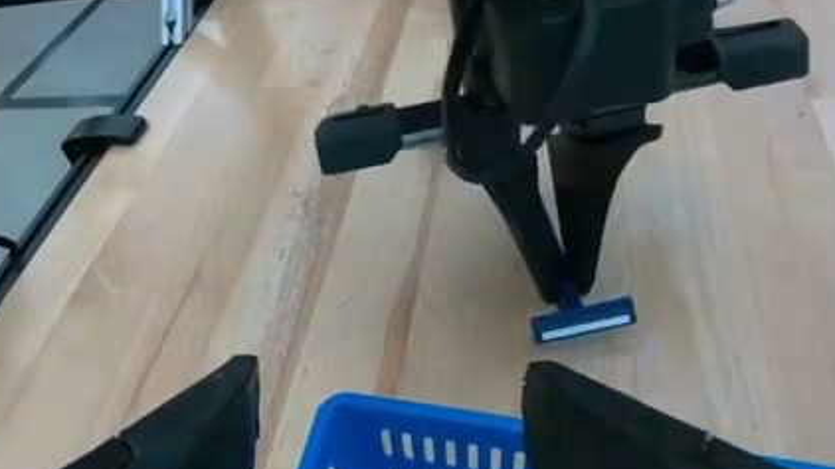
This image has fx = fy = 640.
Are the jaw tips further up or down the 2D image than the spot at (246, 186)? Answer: down
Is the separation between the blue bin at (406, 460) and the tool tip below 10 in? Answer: yes
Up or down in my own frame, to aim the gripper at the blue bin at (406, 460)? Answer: down
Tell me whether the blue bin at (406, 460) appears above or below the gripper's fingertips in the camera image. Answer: below
